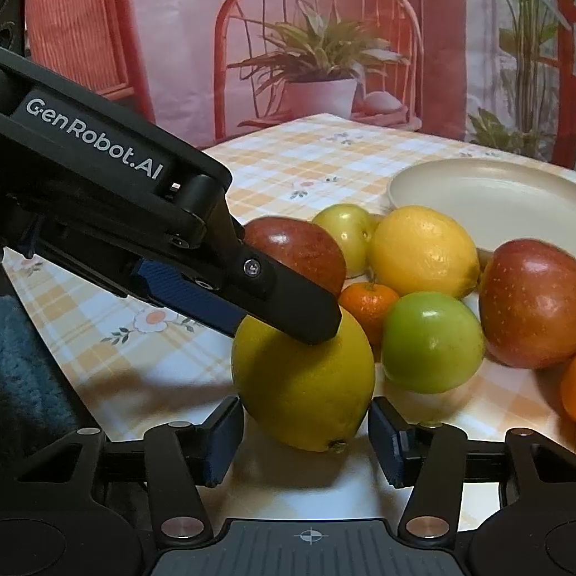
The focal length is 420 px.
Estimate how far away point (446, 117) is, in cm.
80.6
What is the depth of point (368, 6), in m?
0.630
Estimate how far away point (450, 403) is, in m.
0.180
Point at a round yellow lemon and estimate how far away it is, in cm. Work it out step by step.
Pixel: (308, 397)
Edge pixels: (235, 388), (374, 376)
Size in the image = sqrt((374 - 235)^2 + (388 - 376)^2) = 140 px
Actual size ≈ 4.7 cm
Distance from the camera = focal length * actual size / size in the image = 420 * 4.7 / 140 = 14.1 cm
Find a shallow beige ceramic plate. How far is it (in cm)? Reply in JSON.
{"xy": [499, 201], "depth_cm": 33.9}
